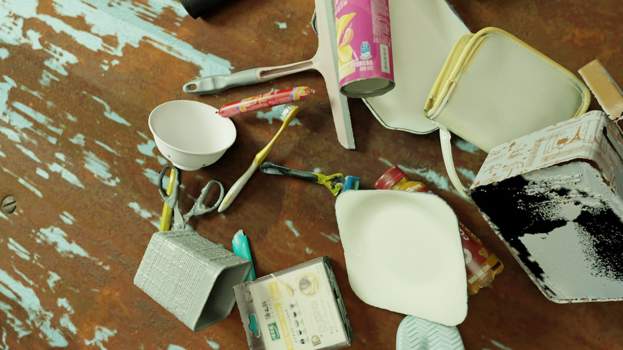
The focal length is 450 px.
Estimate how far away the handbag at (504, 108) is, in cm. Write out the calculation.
Opposite edges: (450, 180), (584, 83)
Physical size across the line of sight ≈ 19.5 cm
Size in the image = √((584 − 450)² + (180 − 83)²) = 165 px
Depth = focal length × physical size / size in the image = 450 × 19.5 / 165 = 53.2 cm
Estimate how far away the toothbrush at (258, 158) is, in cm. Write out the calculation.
Opposite edges: (295, 105), (221, 212)
Physical size across the line of sight ≈ 18.3 cm
Size in the image = √((295 − 221)² + (212 − 105)²) = 130 px
Depth = focal length × physical size / size in the image = 450 × 18.3 / 130 = 63.3 cm
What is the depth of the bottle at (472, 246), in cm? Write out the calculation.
Opposite edges: (389, 169), (490, 284)
Physical size across the line of sight ≈ 18.8 cm
Size in the image = √((490 − 389)² + (284 − 169)²) = 153 px
Depth = focal length × physical size / size in the image = 450 × 18.8 / 153 = 55.3 cm
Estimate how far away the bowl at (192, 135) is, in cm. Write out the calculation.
Opposite edges: (150, 130), (236, 130)
Physical size across the line of sight ≈ 12.2 cm
Size in the image = 236 − 150 = 86 px
Depth = focal length × physical size / size in the image = 450 × 12.2 / 86 = 63.8 cm
